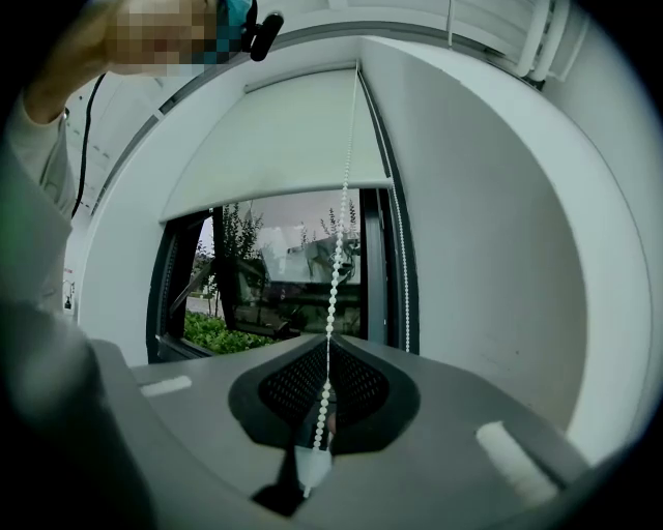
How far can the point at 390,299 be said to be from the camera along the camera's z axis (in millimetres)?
278

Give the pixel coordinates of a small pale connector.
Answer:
[312, 463]

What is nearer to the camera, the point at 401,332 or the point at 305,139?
the point at 401,332

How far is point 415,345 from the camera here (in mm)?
212

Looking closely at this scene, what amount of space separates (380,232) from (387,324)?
0.18m

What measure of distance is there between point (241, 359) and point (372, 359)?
66 millimetres

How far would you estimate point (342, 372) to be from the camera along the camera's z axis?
0.09m

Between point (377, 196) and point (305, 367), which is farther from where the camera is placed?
point (377, 196)

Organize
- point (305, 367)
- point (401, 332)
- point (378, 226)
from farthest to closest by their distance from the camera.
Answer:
1. point (378, 226)
2. point (401, 332)
3. point (305, 367)

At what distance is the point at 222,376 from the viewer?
47 millimetres

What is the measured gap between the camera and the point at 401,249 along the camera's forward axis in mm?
255

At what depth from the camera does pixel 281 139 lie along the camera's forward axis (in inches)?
13.19

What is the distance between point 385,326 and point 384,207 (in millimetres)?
248

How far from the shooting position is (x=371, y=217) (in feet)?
1.06

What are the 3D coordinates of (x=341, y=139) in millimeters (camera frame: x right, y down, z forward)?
(18, -284, 312)

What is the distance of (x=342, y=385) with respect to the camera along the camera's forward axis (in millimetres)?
87

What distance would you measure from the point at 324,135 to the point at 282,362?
0.44 metres

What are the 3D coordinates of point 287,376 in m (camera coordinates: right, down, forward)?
(-0.023, 0.057, 0.066)
